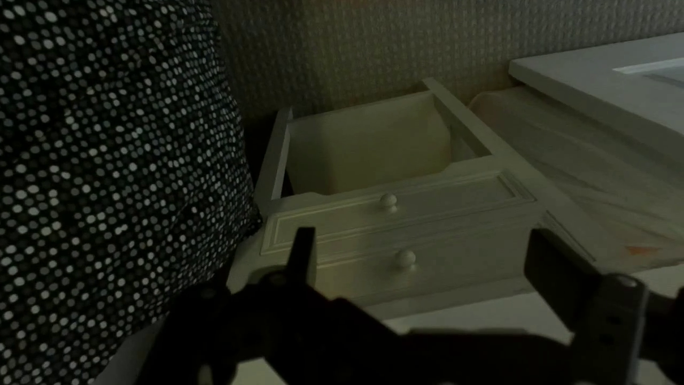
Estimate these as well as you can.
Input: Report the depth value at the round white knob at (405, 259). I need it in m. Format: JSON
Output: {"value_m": 0.353}
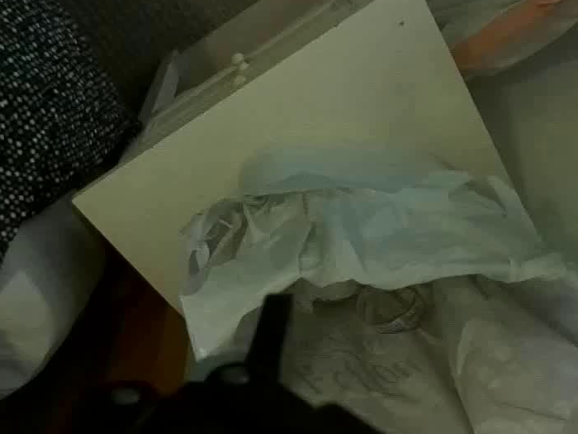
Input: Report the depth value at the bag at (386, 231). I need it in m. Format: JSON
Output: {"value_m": 0.382}
